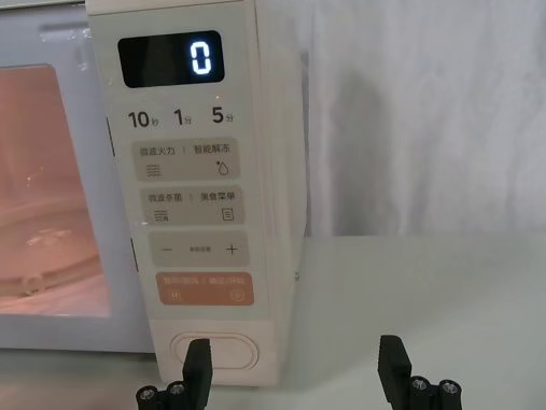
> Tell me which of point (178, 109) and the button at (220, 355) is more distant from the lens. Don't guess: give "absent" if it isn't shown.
button at (220, 355)
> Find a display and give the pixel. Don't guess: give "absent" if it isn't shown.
(170, 58)
